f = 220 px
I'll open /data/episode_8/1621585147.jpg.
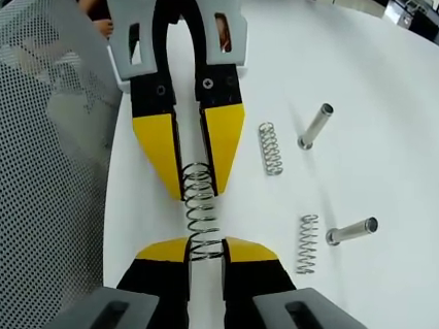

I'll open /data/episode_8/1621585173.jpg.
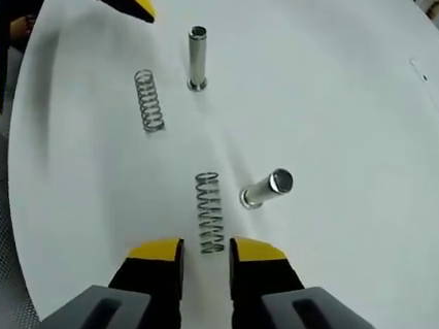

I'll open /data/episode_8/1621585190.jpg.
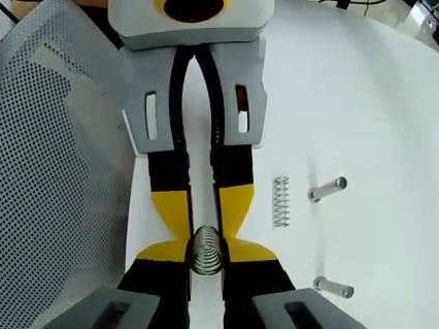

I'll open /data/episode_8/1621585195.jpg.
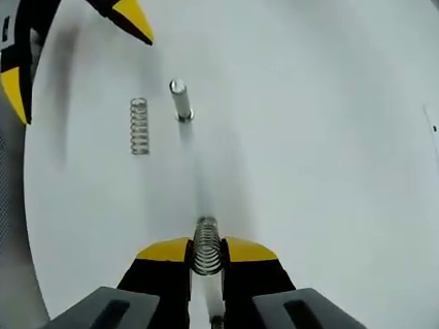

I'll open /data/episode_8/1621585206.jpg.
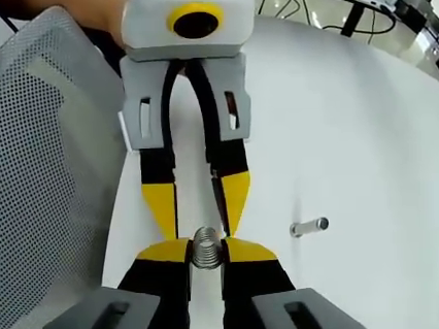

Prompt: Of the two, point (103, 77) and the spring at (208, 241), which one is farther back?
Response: Point (103, 77).

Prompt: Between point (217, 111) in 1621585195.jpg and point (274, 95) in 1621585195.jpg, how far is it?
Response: Approximately 6.1cm.

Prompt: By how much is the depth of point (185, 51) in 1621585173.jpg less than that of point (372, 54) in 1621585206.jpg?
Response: 21.5cm.

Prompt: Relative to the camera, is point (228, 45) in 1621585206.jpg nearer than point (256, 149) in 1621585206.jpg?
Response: Yes.

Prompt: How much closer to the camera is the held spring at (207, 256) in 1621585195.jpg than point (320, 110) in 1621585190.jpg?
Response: 15.7cm.

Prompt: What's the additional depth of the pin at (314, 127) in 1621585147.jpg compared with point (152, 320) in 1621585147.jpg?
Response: Approximately 13.7cm.

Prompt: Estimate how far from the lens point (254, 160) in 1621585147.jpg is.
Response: Approximately 20.5cm.

